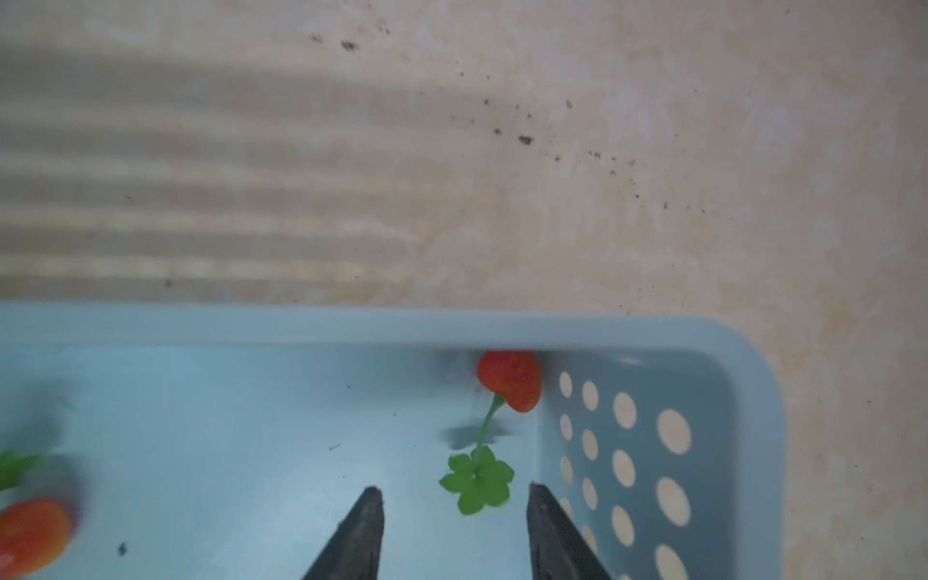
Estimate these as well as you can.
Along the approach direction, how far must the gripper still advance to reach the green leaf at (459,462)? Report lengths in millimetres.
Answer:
24
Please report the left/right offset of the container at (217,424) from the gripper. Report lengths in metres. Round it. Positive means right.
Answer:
-0.09
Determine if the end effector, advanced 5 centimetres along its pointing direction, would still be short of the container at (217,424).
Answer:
no
